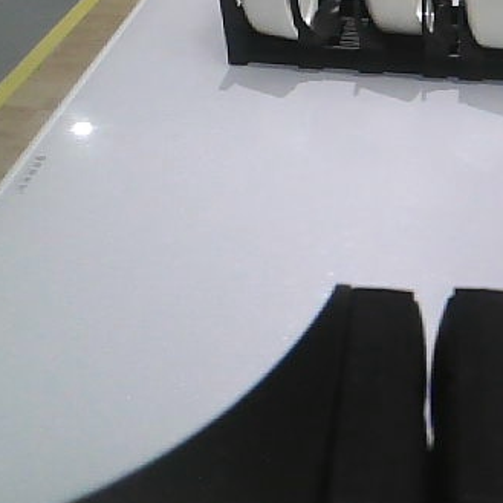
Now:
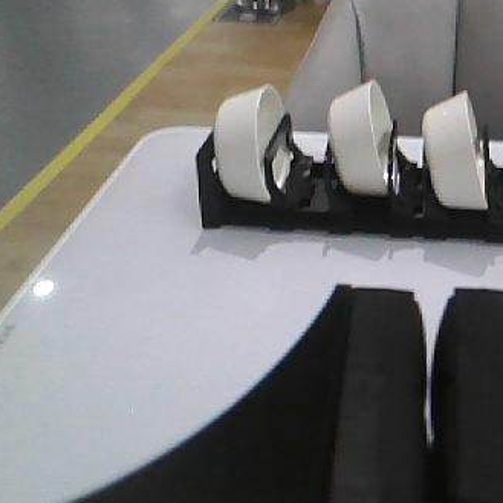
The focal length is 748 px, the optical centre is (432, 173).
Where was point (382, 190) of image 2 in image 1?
[416, 28]
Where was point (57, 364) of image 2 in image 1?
[90, 195]
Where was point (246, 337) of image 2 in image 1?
[278, 174]
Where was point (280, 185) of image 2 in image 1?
[308, 21]
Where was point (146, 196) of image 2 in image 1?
[170, 31]
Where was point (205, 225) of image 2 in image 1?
[231, 61]
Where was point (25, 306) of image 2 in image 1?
[55, 141]
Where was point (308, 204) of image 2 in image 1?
[337, 41]
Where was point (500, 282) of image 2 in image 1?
out of view
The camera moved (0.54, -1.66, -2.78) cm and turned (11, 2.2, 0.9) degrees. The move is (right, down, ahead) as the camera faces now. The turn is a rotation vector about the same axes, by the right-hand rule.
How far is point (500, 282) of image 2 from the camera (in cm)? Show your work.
Same point in image 1: out of view, so can't triangulate
Estimated depth ≈ 68.9 cm
